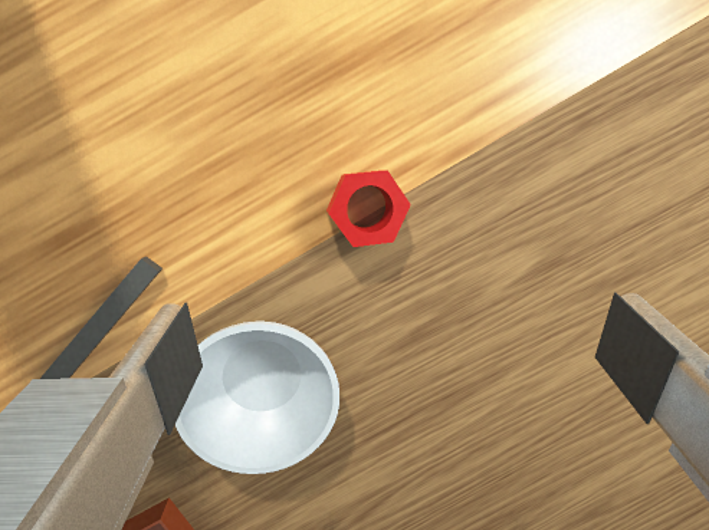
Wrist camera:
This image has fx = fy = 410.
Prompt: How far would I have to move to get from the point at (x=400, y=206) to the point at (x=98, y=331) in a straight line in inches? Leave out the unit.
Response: 7.0

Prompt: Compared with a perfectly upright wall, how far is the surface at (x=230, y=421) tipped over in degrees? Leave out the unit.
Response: 43

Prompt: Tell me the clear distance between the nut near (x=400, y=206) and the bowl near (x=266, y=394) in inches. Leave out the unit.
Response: 2.1

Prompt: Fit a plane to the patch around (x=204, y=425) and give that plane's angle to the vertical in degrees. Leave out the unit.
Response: 28

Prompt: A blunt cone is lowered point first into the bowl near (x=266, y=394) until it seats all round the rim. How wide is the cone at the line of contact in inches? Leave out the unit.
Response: 3.1

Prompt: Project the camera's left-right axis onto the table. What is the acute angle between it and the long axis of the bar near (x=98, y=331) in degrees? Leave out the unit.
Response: 48

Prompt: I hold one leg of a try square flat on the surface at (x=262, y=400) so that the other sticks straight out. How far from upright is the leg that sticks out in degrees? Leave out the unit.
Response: 0

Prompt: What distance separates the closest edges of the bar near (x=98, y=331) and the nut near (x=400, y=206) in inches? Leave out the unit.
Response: 3.8

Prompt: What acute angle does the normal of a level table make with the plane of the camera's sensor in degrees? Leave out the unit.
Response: 75

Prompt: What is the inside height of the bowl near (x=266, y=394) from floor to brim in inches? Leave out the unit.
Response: 1.1

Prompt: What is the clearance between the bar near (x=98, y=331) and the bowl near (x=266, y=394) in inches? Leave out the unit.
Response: 1.8

